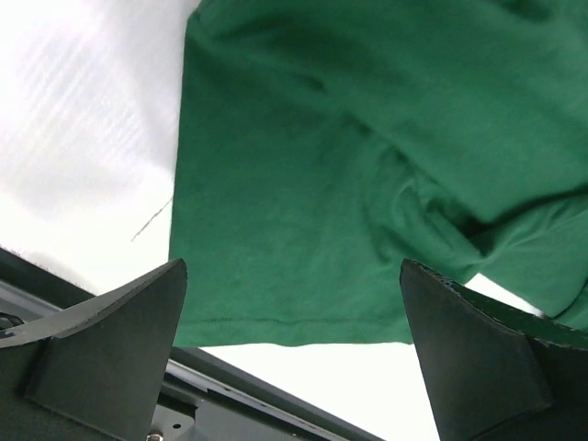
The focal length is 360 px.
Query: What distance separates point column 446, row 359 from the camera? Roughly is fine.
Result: about 0.10 m
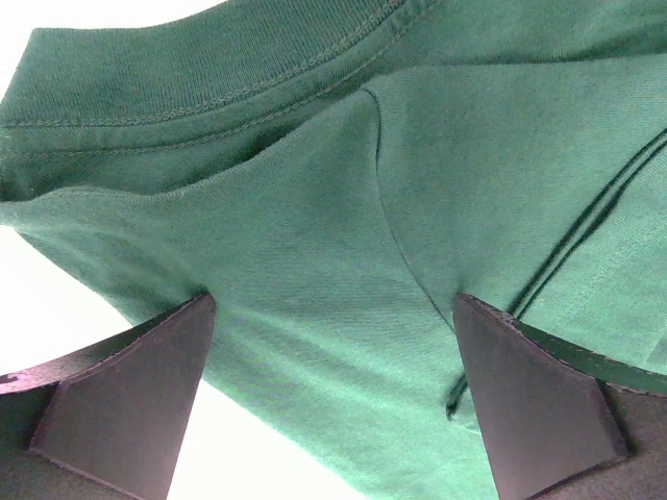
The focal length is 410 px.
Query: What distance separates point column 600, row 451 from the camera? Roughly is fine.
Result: about 0.06 m
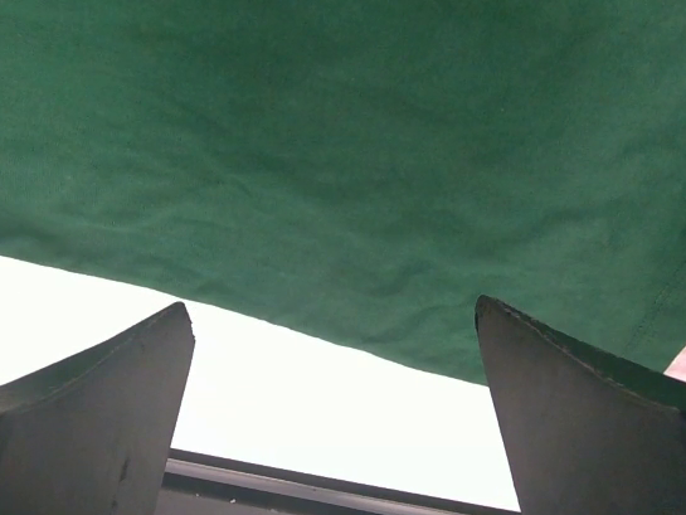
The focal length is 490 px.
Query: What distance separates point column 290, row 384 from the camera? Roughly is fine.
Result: about 0.24 m
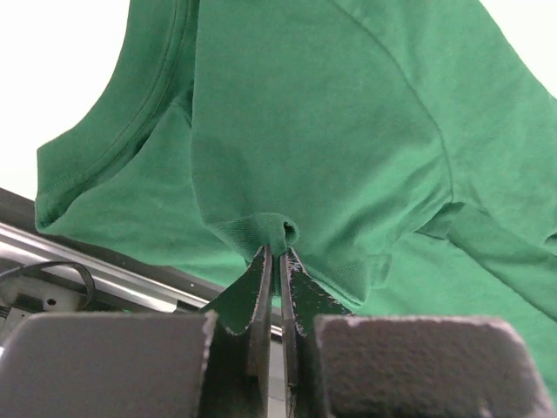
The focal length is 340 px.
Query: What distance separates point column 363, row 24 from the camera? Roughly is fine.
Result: about 0.20 m
